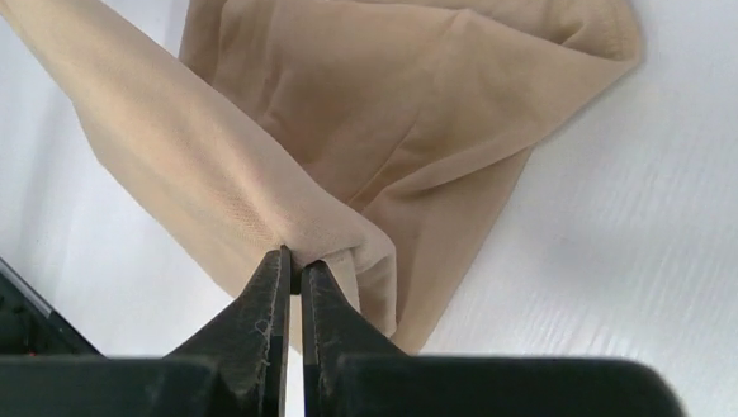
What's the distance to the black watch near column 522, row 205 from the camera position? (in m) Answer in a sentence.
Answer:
I can't see the black watch here.
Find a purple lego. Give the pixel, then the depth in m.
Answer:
I don't see a purple lego.
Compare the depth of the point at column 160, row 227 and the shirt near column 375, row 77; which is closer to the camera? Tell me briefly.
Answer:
The shirt near column 375, row 77.
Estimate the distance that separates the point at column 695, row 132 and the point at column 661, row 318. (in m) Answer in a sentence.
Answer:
They're about 0.080m apart.
